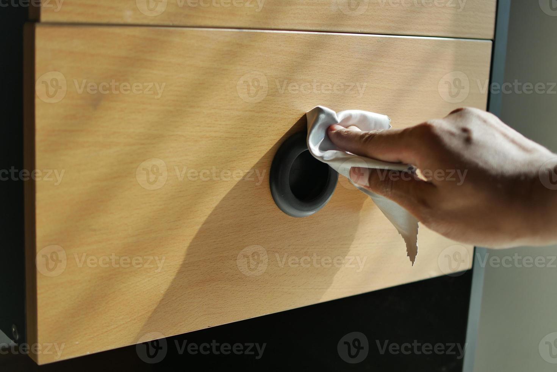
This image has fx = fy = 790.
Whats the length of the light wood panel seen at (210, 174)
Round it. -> I'd put the light wood panel seen at (210, 174) at 37 centimetres.
